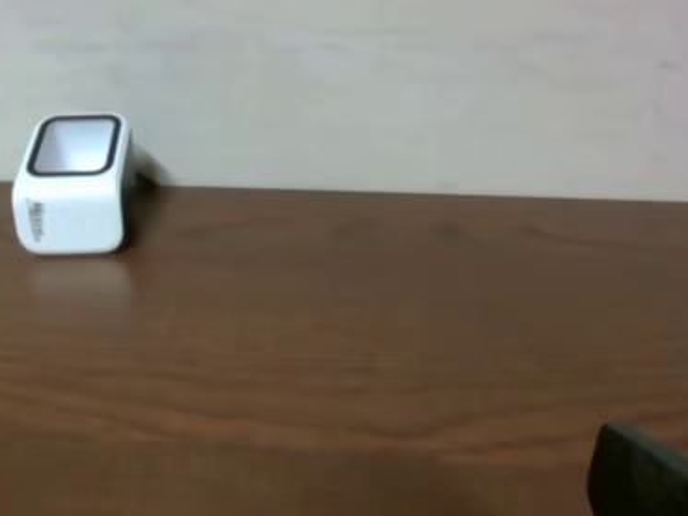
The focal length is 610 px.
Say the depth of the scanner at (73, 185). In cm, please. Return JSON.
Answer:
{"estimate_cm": 44.9}
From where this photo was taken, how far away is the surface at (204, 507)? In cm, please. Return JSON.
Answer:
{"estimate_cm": 28.2}
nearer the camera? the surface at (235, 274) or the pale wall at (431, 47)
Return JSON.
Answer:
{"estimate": "surface at (235, 274)"}
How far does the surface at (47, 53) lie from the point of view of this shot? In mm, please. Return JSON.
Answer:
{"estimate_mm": 547}
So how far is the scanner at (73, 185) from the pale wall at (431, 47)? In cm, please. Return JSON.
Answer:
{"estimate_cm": 32.7}
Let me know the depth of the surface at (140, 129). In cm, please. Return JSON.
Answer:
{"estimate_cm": 58.5}
